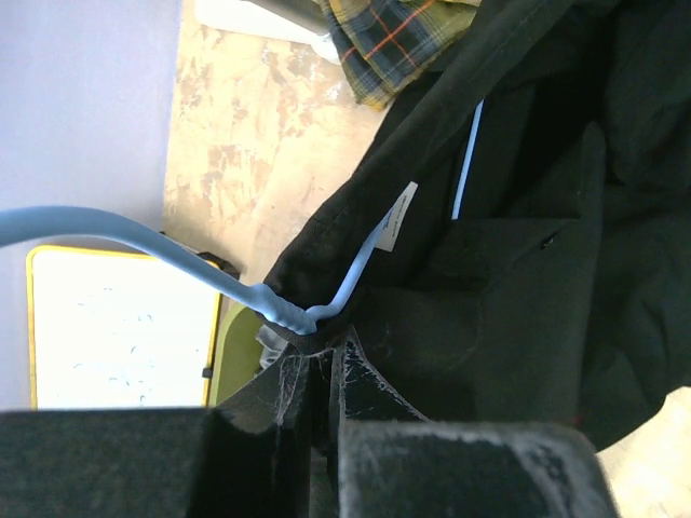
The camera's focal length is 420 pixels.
- camera range gap point [102, 276] over point [637, 203]: 16.8 cm
- depth of point [259, 159]: 51.1 cm
- point [459, 380] distance from point [457, 337]: 2.1 cm
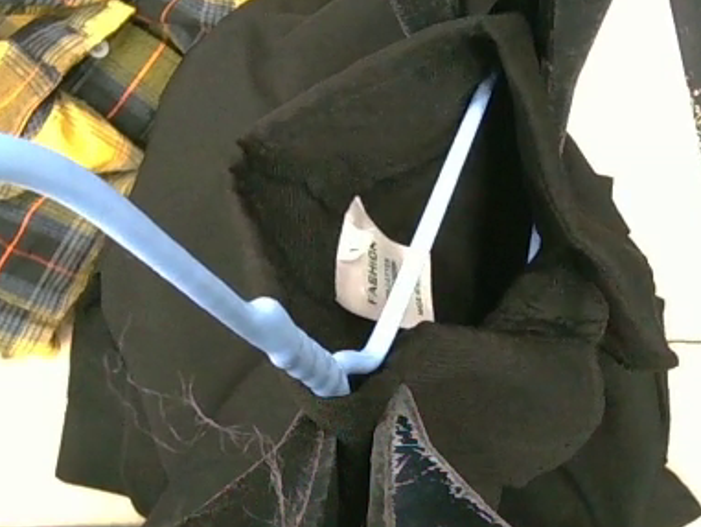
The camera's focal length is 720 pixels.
- camera range gap point [650, 11] over point [615, 253]: 20.4 cm
- depth of point [433, 474]: 9.6 cm
- point [6, 435] distance from point [470, 30]: 42.5 cm
